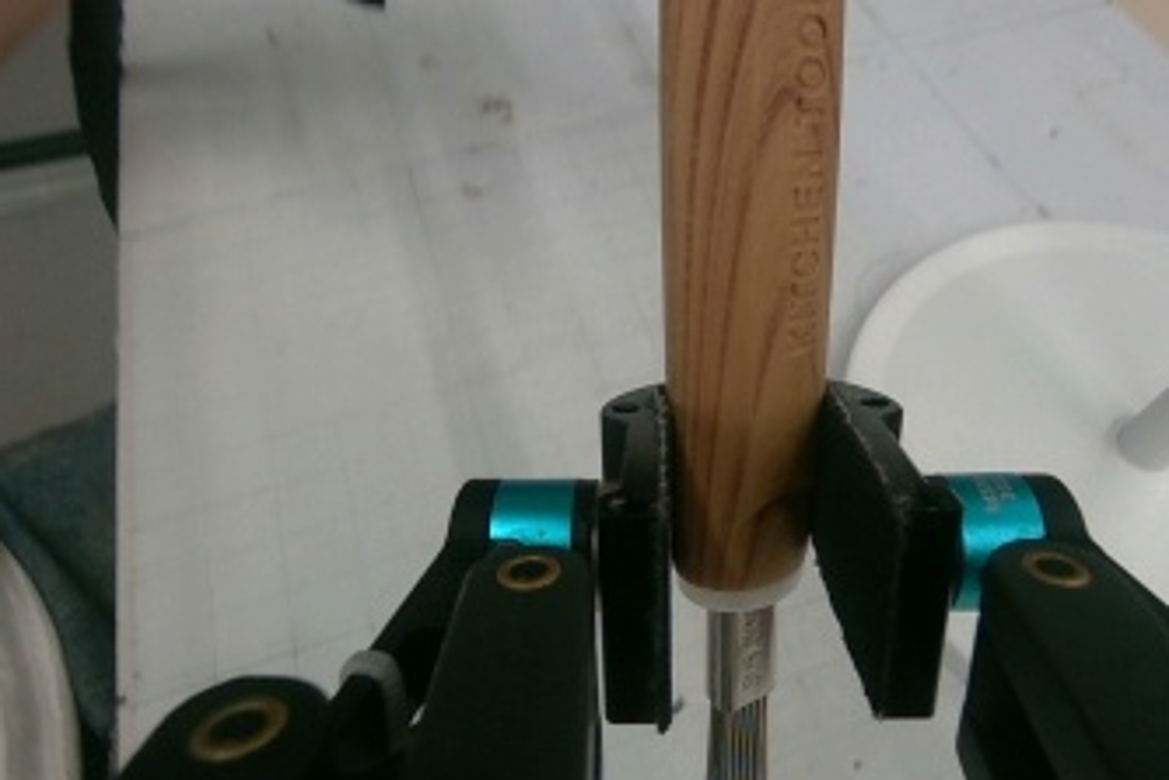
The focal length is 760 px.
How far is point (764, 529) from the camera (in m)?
0.100
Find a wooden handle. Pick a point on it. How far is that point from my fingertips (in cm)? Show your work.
Where the fingertips would meet: at (724, 463), depth: about 11.2 cm
Wooden handle: at (750, 50), depth: about 8.1 cm
Ahead = object depth - fingertip depth = 8.1 - 11.2 = -3.1 cm
Right of the fingertips: about 0.0 cm
Down from the fingertips: about -4.6 cm
Straight-line distance = sqrt(ahead^2 + right^2 + down^2) = sqrt((-3.1)^2 + 0.0^2 + (-4.6)^2) = 5.5 cm
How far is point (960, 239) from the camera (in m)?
0.320
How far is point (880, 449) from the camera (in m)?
0.081
